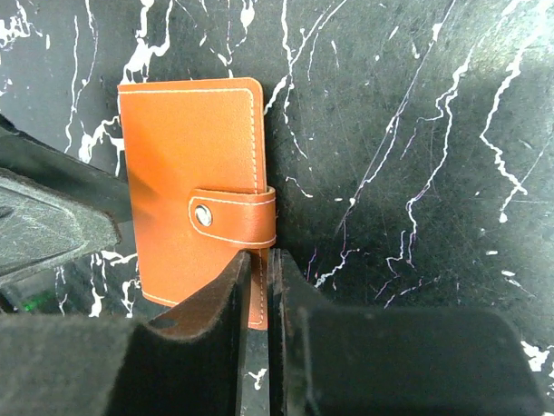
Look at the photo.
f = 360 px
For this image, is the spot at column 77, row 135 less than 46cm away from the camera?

yes

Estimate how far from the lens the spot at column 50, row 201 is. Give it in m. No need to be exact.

0.12

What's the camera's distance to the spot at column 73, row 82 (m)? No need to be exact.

0.20

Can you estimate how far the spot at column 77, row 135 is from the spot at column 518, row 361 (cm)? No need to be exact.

23

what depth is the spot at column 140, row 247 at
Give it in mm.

174

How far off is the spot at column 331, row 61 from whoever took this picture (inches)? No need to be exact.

5

